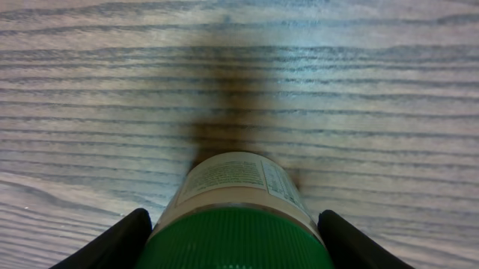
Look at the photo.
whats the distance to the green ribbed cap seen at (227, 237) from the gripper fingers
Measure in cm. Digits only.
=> 3.8
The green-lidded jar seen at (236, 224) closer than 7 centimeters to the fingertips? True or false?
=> True.
